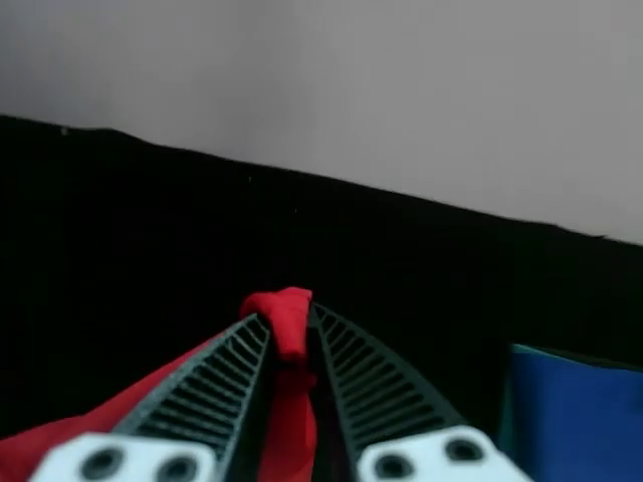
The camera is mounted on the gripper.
- pixel (279,102) z distance from camera: 40.1 centimeters
- pixel (193,90) z distance from camera: 39.5 centimeters
- pixel (288,57) z distance from camera: 38.2 centimeters
- pixel (622,375) z distance from camera: 29.5 centimeters
- pixel (510,197) z distance from camera: 43.6 centimeters
- pixel (567,226) z distance from camera: 44.6 centimeters
- direct distance pixel (288,57)–pixel (567,226): 30.8 centimeters
